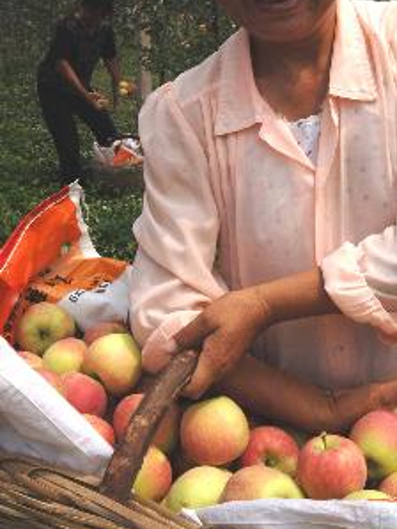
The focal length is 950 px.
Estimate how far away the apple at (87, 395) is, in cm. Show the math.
Edges: (62, 394), (106, 394)
True size ≈ 6.3 cm
Apparent size = 106 - 62 = 44 px
Distance = focal length · true size / apparent size = 950 · 6.3 / 44 = 136.0 cm
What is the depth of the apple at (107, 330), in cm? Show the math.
Edges: (83, 338), (125, 324)
True size ≈ 7.2 cm
Apparent size = √((125 - 83)² + (338 - 324)²) = 44 px
Distance = focal length · true size / apparent size = 950 · 7.2 / 44 = 155.5 cm
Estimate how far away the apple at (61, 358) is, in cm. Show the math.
Edges: (42, 356), (84, 356)
True size ≈ 6.6 cm
Apparent size = 84 - 42 = 42 px
Distance = focal length · true size / apparent size = 950 · 6.6 / 42 = 149.3 cm
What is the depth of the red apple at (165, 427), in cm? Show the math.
Edges: (112, 413), (178, 431)
True size ≈ 9.4 cm
Apparent size = √((178 - 112)² + (431 - 413)²) = 68 px
Distance = focal length · true size / apparent size = 950 · 9.4 / 68 = 131.3 cm
